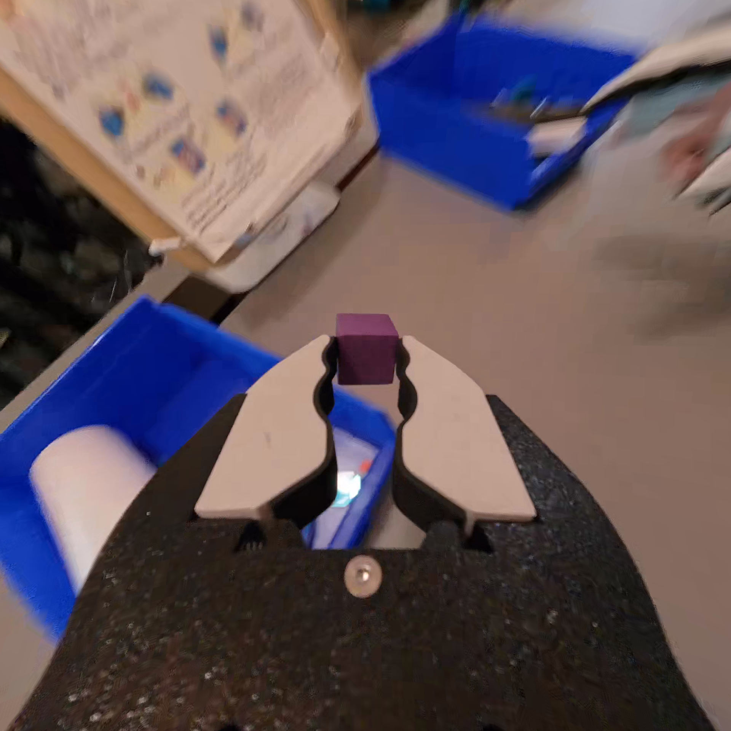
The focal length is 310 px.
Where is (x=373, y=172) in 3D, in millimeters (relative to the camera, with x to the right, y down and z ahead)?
(13, -322, 513)

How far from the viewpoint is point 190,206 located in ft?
0.962

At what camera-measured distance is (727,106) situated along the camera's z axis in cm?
22.7

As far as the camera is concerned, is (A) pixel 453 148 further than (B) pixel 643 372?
Yes

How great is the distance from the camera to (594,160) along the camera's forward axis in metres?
0.446

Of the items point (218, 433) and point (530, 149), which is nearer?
point (218, 433)

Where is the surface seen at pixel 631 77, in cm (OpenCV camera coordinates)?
(18.0, -19.5, 20.8)

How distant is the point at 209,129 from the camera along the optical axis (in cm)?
29.6

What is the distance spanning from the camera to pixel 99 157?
0.817ft

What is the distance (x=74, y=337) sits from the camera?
1481mm

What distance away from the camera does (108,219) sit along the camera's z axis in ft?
5.927

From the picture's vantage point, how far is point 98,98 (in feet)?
0.799

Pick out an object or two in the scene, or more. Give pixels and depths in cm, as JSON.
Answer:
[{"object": "purple cube", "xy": [366, 350], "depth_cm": 12.9}, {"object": "bench", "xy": [494, 316], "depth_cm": 35.7}, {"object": "blue bin", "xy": [130, 379], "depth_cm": 32.5}, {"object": "white roll", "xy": [83, 486], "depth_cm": 23.8}]

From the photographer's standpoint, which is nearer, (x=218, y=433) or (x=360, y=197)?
(x=218, y=433)

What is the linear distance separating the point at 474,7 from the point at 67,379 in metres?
1.016

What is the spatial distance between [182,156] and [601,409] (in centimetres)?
46.2

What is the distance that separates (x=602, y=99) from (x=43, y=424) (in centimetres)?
52.2

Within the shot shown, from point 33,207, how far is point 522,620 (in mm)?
2202
